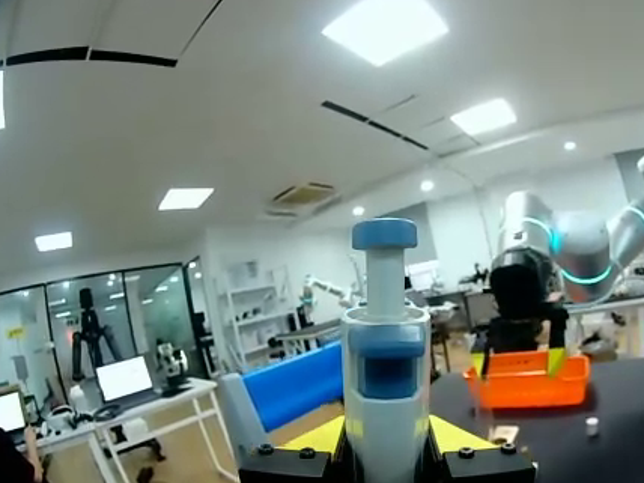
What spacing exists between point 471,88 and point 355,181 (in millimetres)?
2362

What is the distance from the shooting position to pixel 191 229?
5.018m

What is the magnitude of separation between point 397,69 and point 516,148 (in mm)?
2399

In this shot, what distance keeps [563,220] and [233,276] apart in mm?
4852

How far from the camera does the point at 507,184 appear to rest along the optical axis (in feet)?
15.625

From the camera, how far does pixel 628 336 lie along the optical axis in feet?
5.725

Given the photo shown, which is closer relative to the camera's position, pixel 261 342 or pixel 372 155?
pixel 372 155

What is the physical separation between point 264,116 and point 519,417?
266.3 cm

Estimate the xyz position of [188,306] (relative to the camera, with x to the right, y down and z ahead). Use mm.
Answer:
(-2586, 1114, 5675)

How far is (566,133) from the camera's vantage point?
2.989m

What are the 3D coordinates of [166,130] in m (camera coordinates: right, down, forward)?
(-1.303, -0.952, 2.308)

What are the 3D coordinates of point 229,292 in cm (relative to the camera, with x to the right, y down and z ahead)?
(-139.2, 71.0, 459.5)

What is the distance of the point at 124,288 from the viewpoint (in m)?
4.908

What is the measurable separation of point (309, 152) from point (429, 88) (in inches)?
57.16

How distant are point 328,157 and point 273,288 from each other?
259.2 cm

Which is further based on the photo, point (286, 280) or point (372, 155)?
point (286, 280)

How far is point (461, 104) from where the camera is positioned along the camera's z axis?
2.700 meters

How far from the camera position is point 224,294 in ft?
15.808

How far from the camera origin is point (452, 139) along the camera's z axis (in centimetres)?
350.3

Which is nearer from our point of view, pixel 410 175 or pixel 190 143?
pixel 190 143

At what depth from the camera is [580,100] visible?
2371mm

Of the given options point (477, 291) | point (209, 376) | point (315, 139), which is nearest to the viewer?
point (315, 139)

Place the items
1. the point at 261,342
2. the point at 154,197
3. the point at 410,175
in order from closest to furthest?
the point at 154,197 < the point at 410,175 < the point at 261,342
